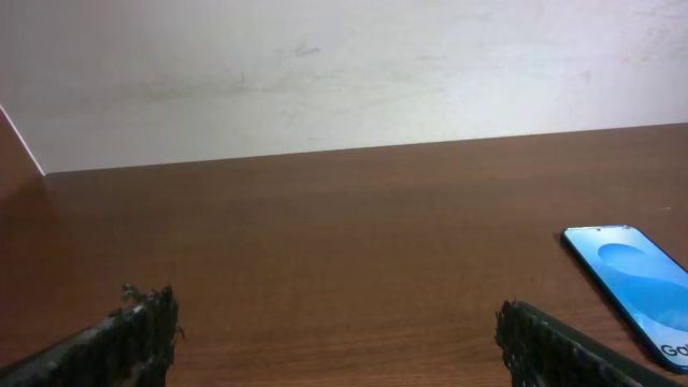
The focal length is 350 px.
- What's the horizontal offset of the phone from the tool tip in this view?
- 26.5 centimeters to the right
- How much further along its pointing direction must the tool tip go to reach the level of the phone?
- 17.3 centimeters
